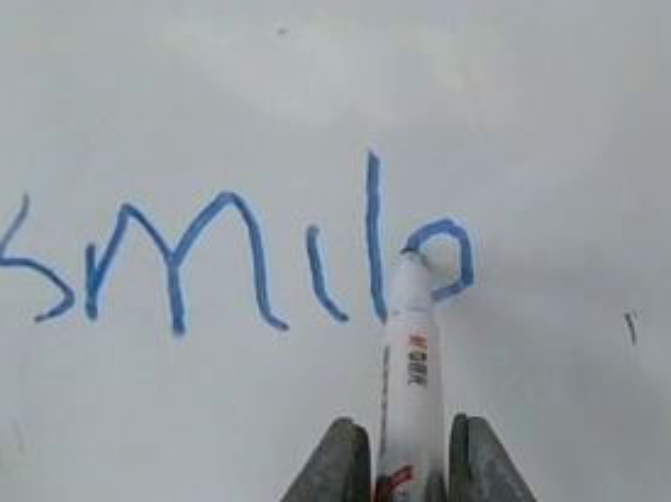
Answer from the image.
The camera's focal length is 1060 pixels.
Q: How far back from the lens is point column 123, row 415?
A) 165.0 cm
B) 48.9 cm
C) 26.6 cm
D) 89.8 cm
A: C
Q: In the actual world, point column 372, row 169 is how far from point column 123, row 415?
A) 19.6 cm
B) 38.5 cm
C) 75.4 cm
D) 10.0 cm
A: D
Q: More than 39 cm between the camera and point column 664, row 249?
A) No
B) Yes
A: A
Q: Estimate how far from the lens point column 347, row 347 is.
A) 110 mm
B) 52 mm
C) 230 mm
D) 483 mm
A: C
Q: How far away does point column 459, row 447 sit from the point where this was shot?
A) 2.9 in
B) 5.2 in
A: B
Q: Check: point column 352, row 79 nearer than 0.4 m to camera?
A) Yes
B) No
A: A
